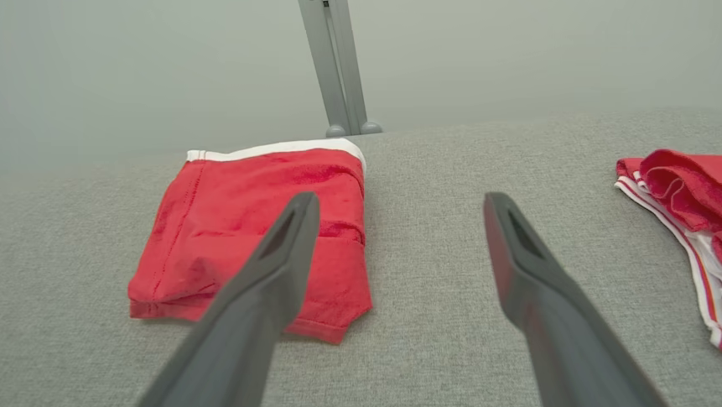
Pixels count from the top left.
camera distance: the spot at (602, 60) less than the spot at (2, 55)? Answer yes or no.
yes
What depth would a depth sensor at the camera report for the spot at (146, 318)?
About 11.6 inches from the camera.
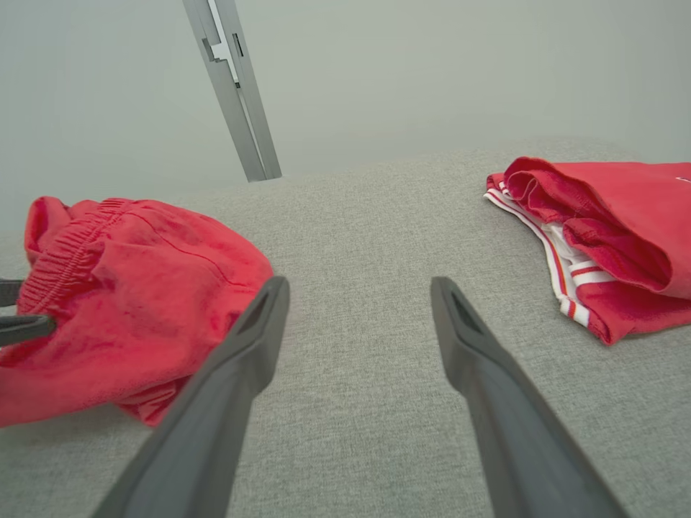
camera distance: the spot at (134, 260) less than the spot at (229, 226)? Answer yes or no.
yes
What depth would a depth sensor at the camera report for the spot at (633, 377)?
About 7.3 inches from the camera.
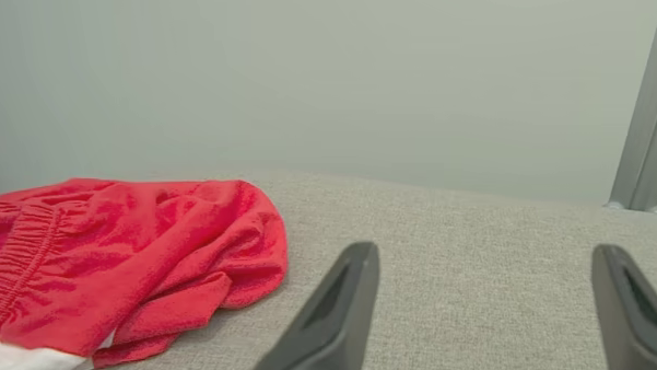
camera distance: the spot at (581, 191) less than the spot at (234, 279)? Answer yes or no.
no
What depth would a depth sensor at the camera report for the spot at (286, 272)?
About 13.5 inches from the camera.
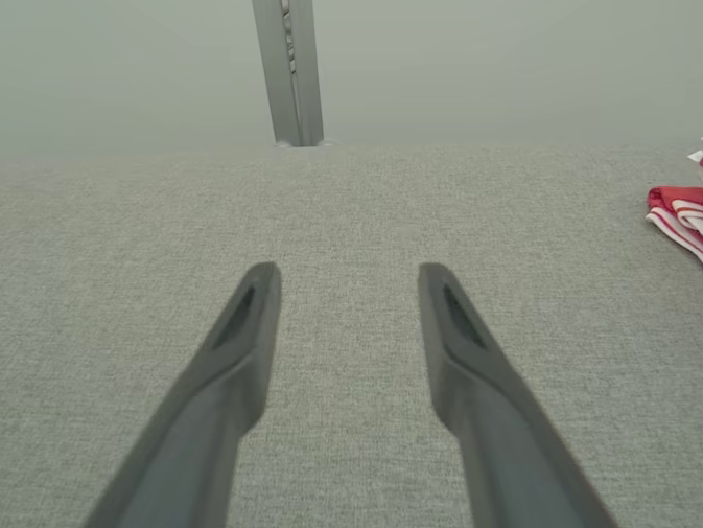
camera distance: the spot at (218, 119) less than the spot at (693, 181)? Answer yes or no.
no
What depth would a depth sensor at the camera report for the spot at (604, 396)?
About 9.1 inches from the camera.
